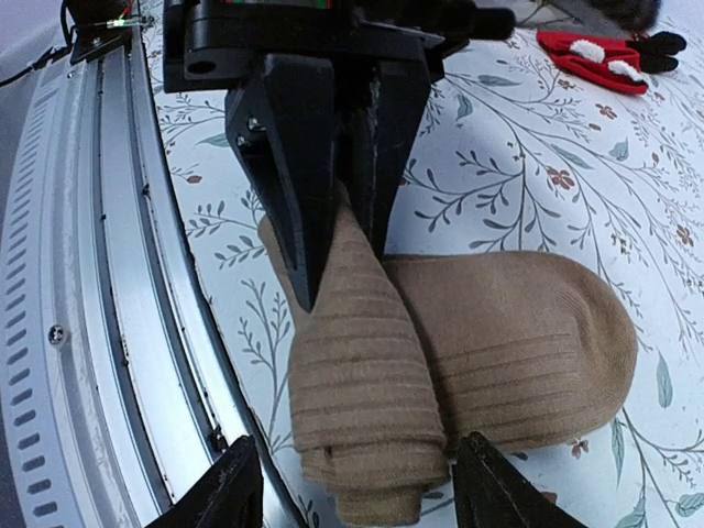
**What distance separates the surface at 322,505 from the camera? Answer in a sentence.**
From the viewpoint of this photo, the surface at 322,505 is 4.3 in away.

**What distance separates the surface at 237,462 from the camera? Answer in a sentence.**
As far as I can tell, the surface at 237,462 is 3.0 in from the camera.

**What is the depth value of the surface at 80,439? Tell me briefly.**
The depth at the surface at 80,439 is 4.6 in.

**Looking at this photo, what's the depth of the surface at 239,73? Answer in a sentence.**
From the viewpoint of this photo, the surface at 239,73 is 3.7 in away.

**the depth at the surface at 310,377? Tell me briefly.**
The depth of the surface at 310,377 is 3.8 in.

**Compare the depth of the surface at 633,416 and the surface at 361,360. Which is farther? Answer in a sentence.**
Comparing the surface at 361,360 and the surface at 633,416, the more distant object is the surface at 633,416.

**what's the real distance the surface at 322,505 to the surface at 361,360
Answer in a sentence.**
The straight-line distance between the surface at 322,505 and the surface at 361,360 is 2.4 in.

